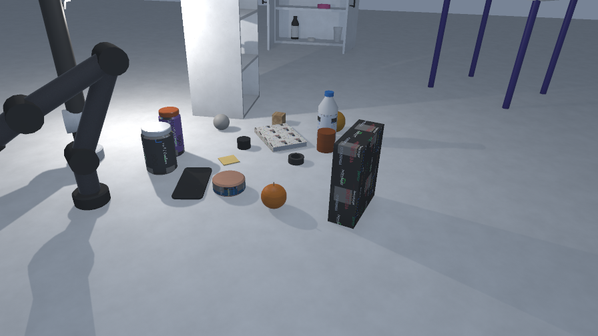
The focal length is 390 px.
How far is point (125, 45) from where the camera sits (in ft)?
8.589

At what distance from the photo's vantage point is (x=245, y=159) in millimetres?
1181

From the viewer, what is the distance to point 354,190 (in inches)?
33.21

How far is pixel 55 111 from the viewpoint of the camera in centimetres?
149.6

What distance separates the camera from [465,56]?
2.639 metres

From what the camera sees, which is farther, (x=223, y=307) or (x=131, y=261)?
(x=131, y=261)

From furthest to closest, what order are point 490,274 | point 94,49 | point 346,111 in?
point 346,111, point 94,49, point 490,274

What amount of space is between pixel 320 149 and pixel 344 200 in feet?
1.298

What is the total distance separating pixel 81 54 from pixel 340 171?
2180mm

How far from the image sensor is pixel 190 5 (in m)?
1.307

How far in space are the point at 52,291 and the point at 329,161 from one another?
2.501 ft

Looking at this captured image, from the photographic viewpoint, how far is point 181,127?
3.807 ft

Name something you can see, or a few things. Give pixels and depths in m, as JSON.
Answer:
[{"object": "phone", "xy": [192, 183], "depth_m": 1.030}, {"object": "book", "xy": [280, 137], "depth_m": 1.292}, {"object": "tile", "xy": [228, 160], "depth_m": 1.167}, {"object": "ball", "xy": [221, 122], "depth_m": 1.342}]

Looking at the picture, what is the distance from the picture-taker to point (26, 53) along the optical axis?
7.631ft

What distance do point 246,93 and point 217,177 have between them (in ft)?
2.586

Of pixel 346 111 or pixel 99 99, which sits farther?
pixel 346 111

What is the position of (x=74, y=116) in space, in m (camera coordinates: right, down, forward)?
(-0.614, -0.141, 1.064)

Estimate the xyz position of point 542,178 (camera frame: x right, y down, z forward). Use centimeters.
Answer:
(70.9, 3.0, 113.1)
